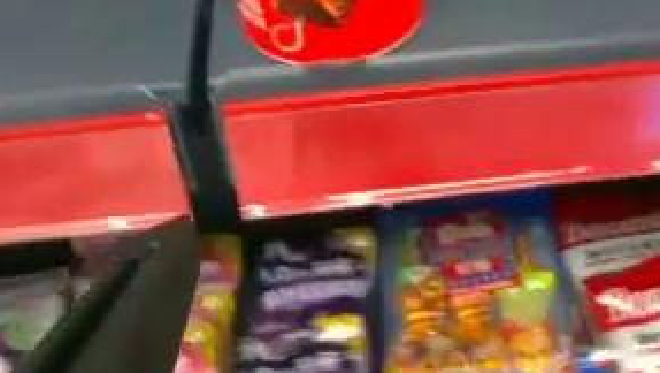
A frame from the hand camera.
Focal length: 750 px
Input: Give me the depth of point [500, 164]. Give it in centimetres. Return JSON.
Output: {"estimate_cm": 25.4}
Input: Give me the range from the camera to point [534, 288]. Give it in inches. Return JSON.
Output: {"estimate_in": 24.0}
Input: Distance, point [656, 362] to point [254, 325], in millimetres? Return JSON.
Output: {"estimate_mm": 335}
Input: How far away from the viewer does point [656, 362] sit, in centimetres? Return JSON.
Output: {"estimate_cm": 55.8}
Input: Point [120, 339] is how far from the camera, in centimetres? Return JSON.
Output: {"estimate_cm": 9.8}
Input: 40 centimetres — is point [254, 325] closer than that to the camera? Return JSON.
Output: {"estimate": false}
